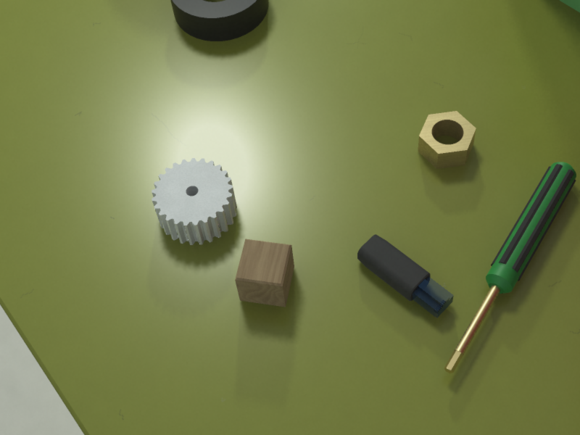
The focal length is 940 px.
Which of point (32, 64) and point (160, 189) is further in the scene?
point (32, 64)

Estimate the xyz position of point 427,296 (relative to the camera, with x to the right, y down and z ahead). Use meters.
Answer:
(0.064, 0.037, 0.435)

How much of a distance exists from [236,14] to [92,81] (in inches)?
3.57

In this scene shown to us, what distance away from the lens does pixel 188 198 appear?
0.463 meters

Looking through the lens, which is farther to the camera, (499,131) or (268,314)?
(499,131)

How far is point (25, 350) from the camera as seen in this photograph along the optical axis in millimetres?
1202

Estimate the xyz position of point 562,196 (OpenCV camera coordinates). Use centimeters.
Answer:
(13.3, -1.0, 45.8)

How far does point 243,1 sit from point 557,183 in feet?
0.672

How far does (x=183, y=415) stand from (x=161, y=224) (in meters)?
0.102

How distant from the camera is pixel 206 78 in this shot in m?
0.529

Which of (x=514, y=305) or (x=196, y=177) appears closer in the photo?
(x=514, y=305)

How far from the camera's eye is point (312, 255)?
46.2 centimetres

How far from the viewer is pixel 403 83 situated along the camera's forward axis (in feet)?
1.698

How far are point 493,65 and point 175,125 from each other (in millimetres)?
179

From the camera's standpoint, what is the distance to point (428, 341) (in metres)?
0.433

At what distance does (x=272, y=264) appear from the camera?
0.435 metres

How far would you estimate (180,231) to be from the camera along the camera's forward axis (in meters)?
0.462
